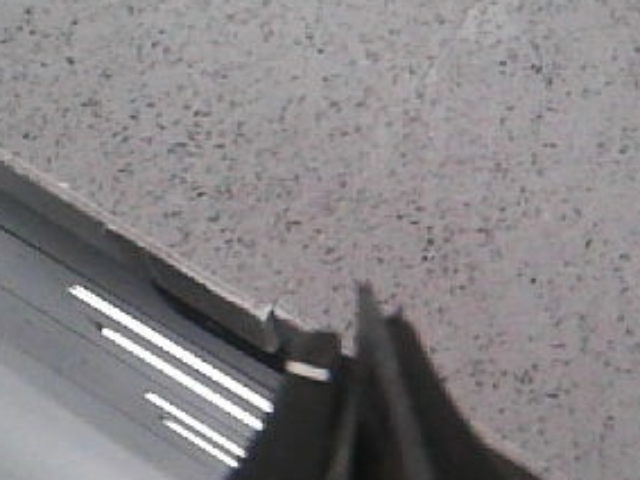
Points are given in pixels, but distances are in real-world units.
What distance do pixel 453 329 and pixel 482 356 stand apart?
11mm

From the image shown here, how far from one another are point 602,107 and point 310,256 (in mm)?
104

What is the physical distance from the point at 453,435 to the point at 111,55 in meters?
0.288

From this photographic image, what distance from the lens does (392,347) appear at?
10.9cm

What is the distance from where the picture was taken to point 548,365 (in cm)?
32.0

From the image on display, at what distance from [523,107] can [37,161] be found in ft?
0.501

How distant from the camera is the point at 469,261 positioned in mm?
331

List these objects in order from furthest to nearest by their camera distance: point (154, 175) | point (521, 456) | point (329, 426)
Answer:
point (154, 175), point (521, 456), point (329, 426)

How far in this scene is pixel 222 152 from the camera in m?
0.346

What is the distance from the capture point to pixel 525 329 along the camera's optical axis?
324 mm

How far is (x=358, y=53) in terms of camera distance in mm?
357

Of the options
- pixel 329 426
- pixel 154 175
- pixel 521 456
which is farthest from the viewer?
pixel 154 175

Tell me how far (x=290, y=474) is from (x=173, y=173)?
26.3 centimetres

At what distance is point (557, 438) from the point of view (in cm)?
31.3

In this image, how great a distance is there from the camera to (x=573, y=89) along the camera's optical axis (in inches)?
13.82

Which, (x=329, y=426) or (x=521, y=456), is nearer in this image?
(x=329, y=426)

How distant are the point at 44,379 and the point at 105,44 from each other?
870 millimetres

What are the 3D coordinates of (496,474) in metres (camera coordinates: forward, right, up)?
(0.087, 0.013, -0.018)

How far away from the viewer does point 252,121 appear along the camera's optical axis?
1.146ft

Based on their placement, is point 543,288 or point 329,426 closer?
point 329,426

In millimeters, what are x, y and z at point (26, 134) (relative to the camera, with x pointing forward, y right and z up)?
(349, -92, 33)

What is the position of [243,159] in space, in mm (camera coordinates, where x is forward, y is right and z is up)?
(345, -24, 25)

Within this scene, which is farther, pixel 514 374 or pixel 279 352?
pixel 279 352
